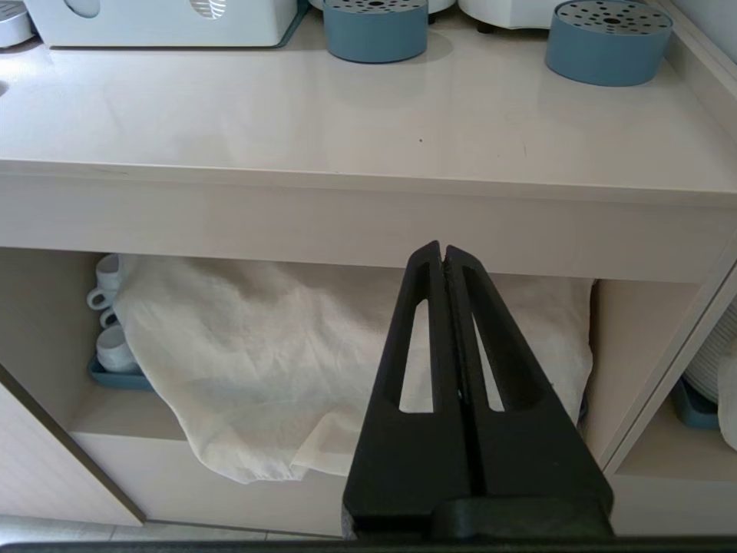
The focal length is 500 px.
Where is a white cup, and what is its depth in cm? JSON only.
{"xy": [114, 354], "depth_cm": 78.5}
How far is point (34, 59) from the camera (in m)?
0.56
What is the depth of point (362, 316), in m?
0.68
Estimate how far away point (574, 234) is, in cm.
41.5
